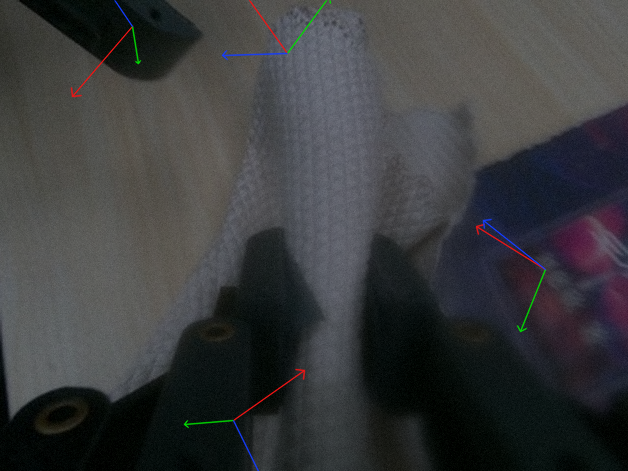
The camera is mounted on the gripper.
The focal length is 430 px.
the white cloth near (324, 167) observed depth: 8 centimetres
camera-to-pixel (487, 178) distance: 13 centimetres
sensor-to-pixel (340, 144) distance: 9 centimetres
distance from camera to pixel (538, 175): 13 centimetres
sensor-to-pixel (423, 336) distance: 7 centimetres
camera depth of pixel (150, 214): 13 centimetres
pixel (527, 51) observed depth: 16 centimetres
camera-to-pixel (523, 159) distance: 13 centimetres
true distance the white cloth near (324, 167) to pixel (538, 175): 8 centimetres
